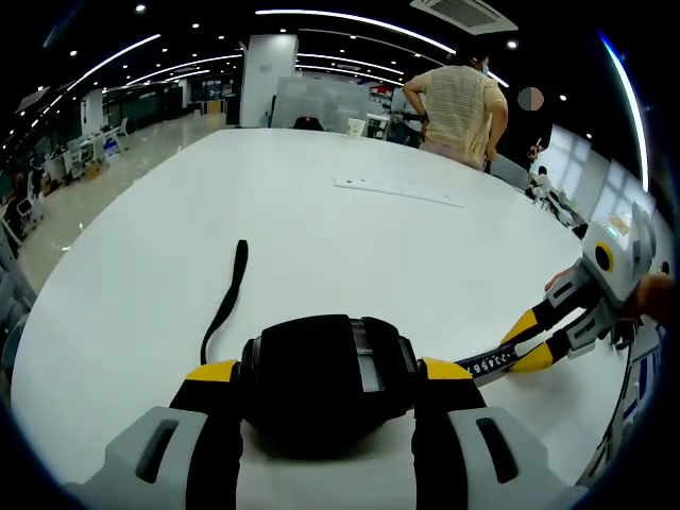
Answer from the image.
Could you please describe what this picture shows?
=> A wide-angle view of a white table in an office, where a grey and yellow gripper is at a rounded black object, a second gripper is at the right, and a person stands with their back turned at the far side.
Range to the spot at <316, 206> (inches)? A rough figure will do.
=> 13 inches
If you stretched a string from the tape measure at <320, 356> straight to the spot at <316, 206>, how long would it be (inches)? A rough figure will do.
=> 11 inches
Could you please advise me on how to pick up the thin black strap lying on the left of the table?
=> Please close the gripper's fingertips gently around the middle of the strap, then lift it slowly.
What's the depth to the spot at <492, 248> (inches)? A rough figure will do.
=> 13 inches
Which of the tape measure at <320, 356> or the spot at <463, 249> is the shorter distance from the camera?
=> the tape measure at <320, 356>
